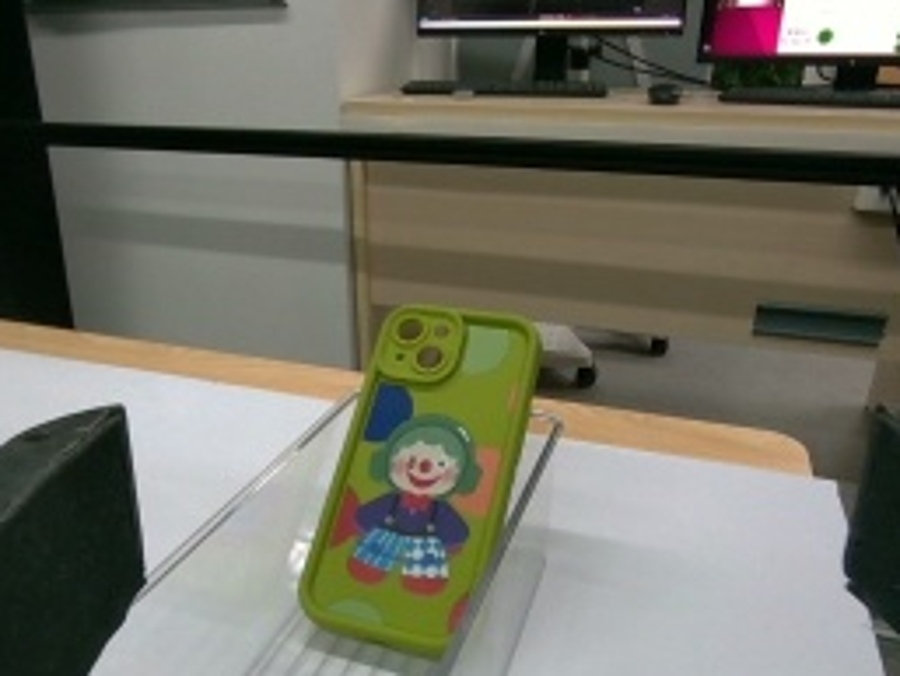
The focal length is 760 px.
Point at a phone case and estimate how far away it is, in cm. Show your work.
Location: (425, 474)
Edges: (373, 640), (479, 313)
Size in pixels = √((479 − 373)² + (640 − 313)²) = 344 px
Physical size ≈ 15.0 cm
Distance = focal length × physical size / size in pixels = 760 × 15.0 / 344 = 33.1 cm
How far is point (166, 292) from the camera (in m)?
1.815
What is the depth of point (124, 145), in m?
1.342
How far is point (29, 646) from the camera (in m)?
0.070
